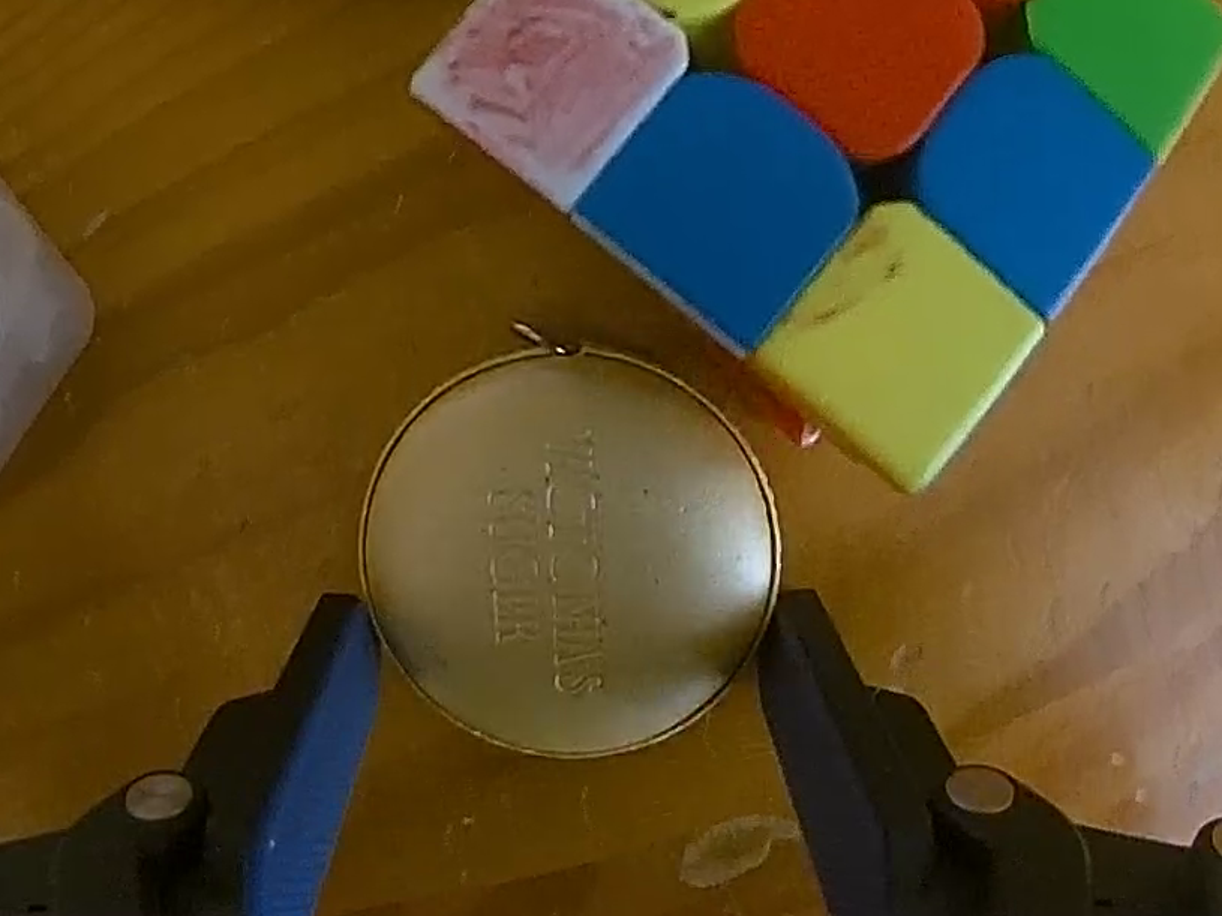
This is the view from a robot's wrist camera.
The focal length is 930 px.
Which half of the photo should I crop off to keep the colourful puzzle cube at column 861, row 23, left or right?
left
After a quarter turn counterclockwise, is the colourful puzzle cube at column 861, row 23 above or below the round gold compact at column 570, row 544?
above
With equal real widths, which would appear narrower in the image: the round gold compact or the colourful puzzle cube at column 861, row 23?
the round gold compact
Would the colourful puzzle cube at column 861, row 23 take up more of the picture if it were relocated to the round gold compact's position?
no
